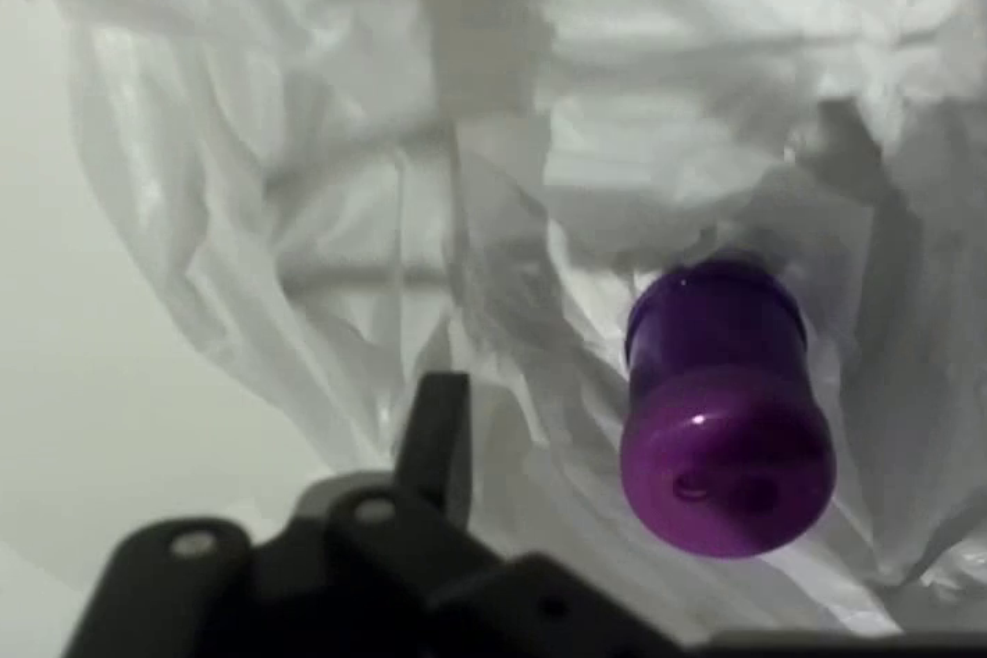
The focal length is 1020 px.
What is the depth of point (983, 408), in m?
0.252
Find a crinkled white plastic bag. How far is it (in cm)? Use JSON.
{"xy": [547, 28], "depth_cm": 21.6}
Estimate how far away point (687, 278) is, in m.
0.246
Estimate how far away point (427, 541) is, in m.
0.109
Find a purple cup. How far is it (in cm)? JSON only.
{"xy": [726, 452], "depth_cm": 20.6}
